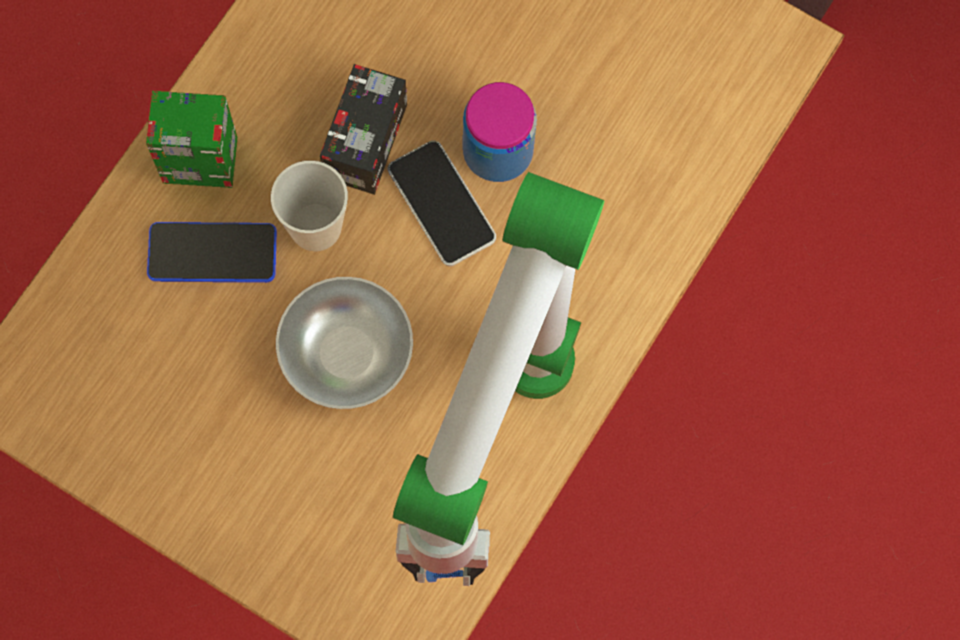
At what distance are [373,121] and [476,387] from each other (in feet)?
2.031

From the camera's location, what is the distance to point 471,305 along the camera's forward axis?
2314 mm

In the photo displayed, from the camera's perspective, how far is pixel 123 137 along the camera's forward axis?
334.0 centimetres

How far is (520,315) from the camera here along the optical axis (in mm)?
1724

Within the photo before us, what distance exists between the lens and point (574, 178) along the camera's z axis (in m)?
2.360

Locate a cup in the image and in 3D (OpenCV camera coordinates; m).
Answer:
(310, 204), at (-0.204, -0.139, 2.341)

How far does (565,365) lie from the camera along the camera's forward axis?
219.4cm

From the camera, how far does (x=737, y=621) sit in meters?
3.125

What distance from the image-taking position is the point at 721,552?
10.352ft

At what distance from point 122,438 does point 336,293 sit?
301mm

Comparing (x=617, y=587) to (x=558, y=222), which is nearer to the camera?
(x=558, y=222)

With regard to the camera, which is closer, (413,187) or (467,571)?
(467,571)

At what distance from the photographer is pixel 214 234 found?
232.6 cm

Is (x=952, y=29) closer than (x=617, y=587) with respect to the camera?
No

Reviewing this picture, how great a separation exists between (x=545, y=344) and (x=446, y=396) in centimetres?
22.5

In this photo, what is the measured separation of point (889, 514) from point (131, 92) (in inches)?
57.82

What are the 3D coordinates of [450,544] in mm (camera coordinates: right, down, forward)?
(-29, 218, 1890)

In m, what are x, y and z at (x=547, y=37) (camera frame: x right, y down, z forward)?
(0.084, -0.350, 2.410)
